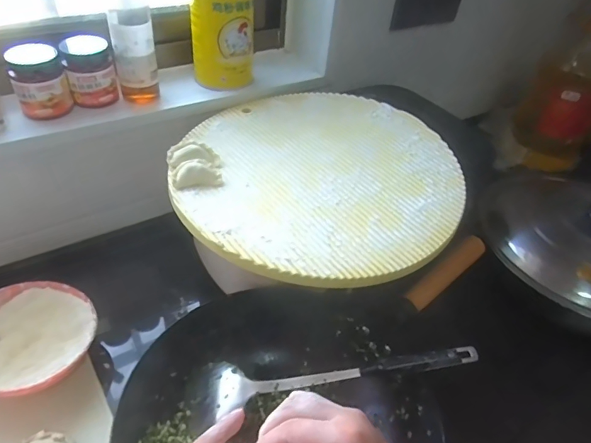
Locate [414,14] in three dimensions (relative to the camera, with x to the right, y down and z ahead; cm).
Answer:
(22.4, -39.0, 84.0)

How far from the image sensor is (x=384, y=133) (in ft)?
2.253

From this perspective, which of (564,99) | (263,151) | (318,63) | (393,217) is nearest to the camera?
(393,217)

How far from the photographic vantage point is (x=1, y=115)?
0.601 m

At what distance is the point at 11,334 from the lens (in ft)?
1.963

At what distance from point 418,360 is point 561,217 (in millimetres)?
373

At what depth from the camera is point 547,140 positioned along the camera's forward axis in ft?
3.390

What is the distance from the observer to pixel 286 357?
24.29 inches

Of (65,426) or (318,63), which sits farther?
(318,63)

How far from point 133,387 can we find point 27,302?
0.795 feet

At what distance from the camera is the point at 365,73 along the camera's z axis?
870 millimetres

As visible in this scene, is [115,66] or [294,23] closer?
[115,66]

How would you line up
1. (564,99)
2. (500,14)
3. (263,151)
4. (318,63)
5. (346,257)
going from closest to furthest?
(346,257) → (263,151) → (318,63) → (564,99) → (500,14)

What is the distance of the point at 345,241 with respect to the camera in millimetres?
527

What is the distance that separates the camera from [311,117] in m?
0.715

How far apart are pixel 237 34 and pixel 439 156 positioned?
35.6 cm

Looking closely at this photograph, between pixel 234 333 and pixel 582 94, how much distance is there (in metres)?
0.835

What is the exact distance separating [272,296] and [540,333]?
0.593 metres

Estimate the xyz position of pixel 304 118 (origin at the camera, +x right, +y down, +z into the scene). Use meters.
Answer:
(0.014, -0.164, 0.710)

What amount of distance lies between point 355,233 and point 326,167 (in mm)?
129

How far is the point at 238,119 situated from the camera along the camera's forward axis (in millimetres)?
699

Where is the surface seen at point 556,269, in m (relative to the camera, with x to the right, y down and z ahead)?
(0.384, 0.071, 0.660)

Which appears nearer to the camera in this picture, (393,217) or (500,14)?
(393,217)
